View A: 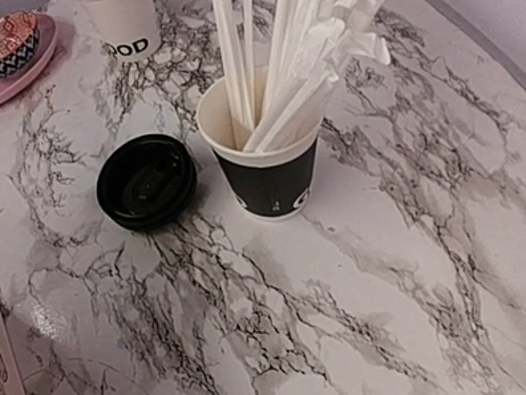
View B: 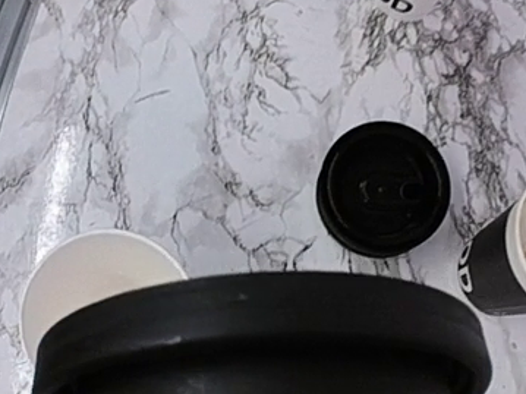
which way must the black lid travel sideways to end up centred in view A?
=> right
